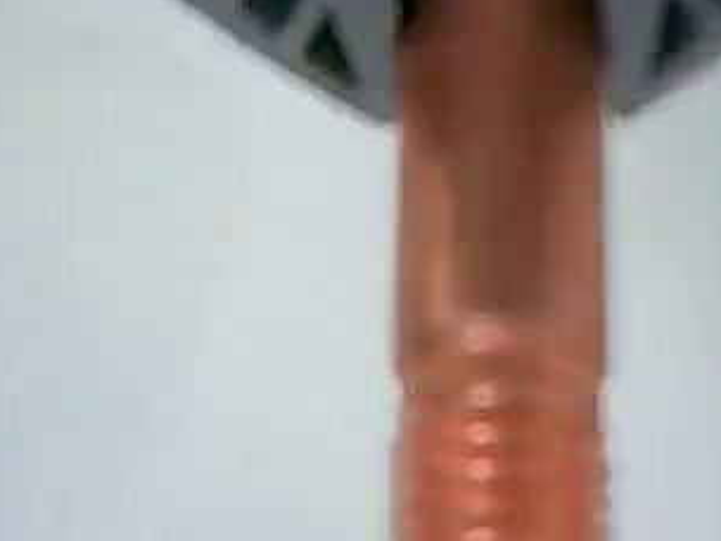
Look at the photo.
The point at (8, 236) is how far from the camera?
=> 18.3 cm.
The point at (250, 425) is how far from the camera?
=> 20.6 cm.
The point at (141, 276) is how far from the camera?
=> 19.1 cm.
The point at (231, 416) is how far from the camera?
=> 20.4 cm.
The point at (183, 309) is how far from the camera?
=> 19.4 cm.
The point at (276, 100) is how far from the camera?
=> 18.4 cm.
